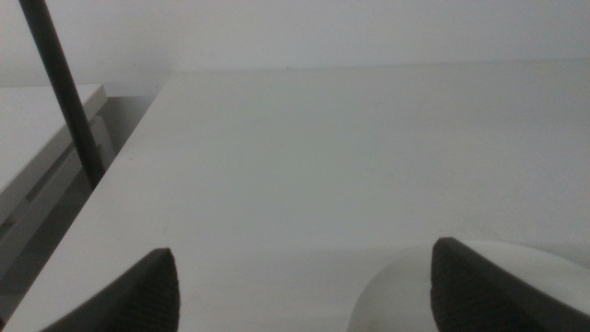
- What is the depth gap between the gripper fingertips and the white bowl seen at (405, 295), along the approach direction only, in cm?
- Estimated 11.6 cm.
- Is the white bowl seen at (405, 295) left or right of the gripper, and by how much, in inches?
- It's 2.6 in right.
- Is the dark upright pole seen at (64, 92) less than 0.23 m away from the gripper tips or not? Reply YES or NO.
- NO
